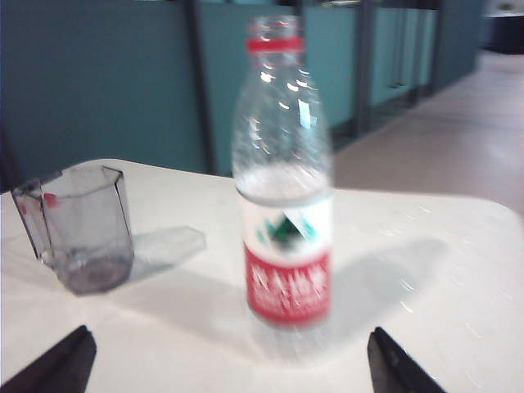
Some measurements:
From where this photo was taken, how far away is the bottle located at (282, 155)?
~21.6 centimetres.

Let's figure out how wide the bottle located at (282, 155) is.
~6.2 centimetres.

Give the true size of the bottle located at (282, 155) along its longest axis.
~19.5 centimetres.

